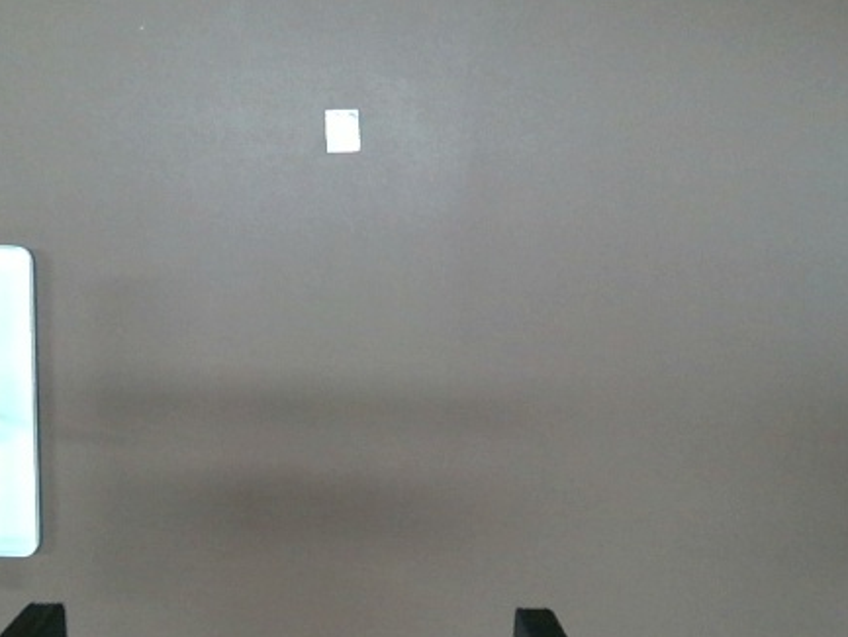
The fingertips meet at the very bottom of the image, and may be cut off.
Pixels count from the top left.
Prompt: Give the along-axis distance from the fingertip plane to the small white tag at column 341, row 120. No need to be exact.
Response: Approx. 16 inches

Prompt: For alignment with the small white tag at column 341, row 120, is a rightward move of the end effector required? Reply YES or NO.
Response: YES

